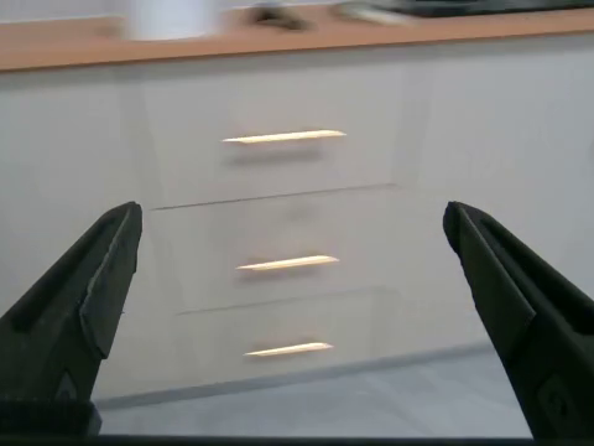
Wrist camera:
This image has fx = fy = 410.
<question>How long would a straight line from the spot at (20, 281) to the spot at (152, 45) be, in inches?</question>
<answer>~16.5 inches</answer>
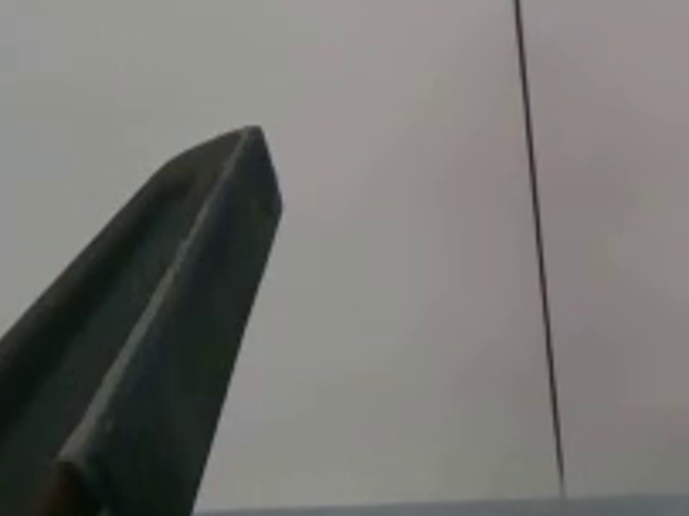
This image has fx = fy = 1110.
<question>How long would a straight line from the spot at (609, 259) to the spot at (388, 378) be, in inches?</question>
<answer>~5.9 inches</answer>
